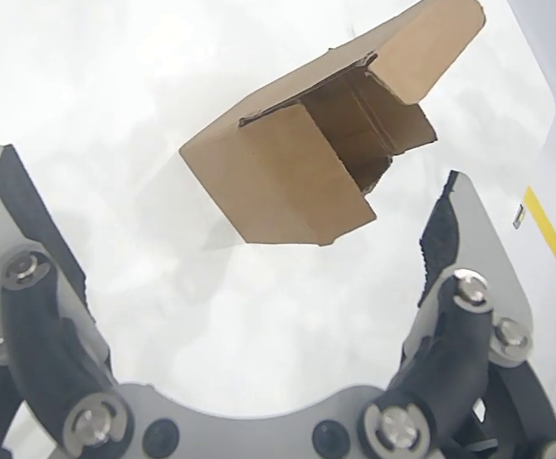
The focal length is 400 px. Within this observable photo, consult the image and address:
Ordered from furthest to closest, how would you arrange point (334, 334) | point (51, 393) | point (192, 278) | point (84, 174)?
point (334, 334) > point (192, 278) > point (84, 174) > point (51, 393)

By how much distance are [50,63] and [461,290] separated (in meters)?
0.227

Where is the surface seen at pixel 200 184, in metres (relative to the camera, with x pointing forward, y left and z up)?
(0.256, 0.050, 0.029)

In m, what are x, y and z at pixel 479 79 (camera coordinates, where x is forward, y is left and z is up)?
(0.481, -0.252, 0.185)

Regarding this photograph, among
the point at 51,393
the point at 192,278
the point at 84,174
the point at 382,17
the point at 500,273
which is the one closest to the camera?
the point at 51,393

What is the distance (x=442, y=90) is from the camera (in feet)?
1.412

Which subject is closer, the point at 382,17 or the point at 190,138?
the point at 190,138

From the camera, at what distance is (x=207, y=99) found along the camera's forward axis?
26.0 cm

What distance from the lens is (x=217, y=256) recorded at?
0.863 feet

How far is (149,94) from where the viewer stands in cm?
23.6

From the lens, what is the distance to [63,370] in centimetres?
6.7

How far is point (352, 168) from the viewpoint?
0.829 feet

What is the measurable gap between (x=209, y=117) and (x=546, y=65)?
8.005ft

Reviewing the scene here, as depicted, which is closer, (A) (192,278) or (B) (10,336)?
(B) (10,336)

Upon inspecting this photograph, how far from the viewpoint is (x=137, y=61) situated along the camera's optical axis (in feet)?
0.759

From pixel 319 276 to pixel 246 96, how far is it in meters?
0.146

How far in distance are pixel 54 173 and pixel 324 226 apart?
14.7 centimetres

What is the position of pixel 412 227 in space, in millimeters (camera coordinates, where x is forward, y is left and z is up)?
(384, -126, 3)

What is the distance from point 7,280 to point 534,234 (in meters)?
2.011

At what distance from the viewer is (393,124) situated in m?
0.225

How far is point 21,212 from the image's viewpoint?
0.269 ft

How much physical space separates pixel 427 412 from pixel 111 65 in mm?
235

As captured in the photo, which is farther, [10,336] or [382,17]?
[382,17]
